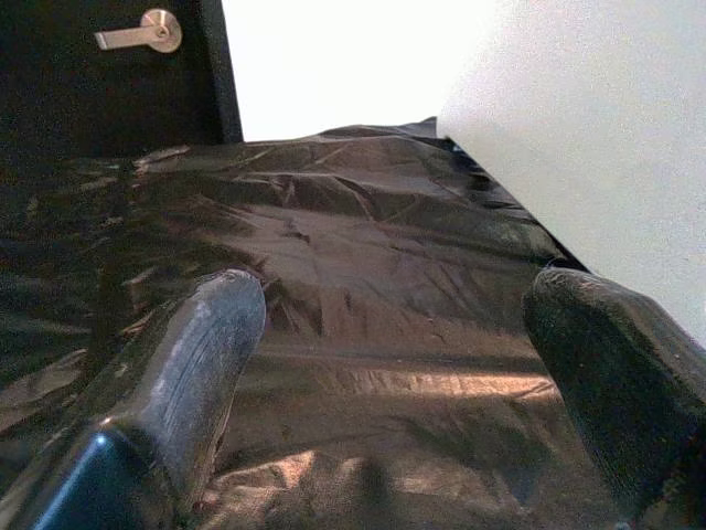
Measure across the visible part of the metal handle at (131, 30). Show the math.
Real span ~ 11.8 cm
Edge pixels: (104, 30), (180, 30)
Apparent span = 180 - 104 = 76 px
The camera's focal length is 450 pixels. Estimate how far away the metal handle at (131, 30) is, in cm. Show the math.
Distance = focal length * real span / apparent span = 450 * 11.8 / 76 = 69.9 cm
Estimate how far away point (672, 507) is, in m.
0.062
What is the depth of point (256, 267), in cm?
34.9
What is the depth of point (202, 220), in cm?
43.2
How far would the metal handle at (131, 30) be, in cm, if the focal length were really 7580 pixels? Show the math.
Distance = focal length * real span / apparent span = 7580 * 11.8 / 76 = 1176.9 cm
